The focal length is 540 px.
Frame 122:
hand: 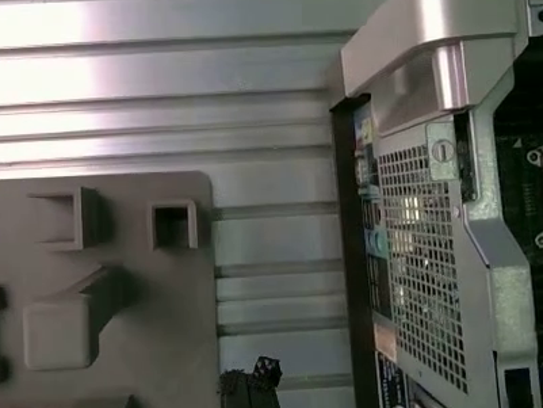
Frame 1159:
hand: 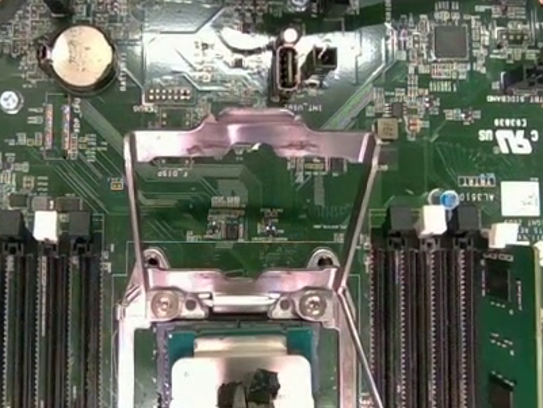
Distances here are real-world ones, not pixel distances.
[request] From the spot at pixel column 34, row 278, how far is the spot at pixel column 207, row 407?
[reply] 6.7 cm
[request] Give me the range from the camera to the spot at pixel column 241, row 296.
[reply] 17.1 cm
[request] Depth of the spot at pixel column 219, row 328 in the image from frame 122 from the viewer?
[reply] 37.2 cm
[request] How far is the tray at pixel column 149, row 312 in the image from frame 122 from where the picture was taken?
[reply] 35.8 cm
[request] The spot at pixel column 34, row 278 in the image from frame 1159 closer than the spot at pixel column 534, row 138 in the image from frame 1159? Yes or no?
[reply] yes
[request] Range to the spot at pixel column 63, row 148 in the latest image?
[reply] 17.0 cm
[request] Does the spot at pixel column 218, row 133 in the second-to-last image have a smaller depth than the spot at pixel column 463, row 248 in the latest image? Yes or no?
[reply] no
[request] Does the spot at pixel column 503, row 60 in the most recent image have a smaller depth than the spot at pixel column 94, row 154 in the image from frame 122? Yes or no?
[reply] yes
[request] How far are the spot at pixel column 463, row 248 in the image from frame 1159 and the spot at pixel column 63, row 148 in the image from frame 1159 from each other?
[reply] 13.2 cm
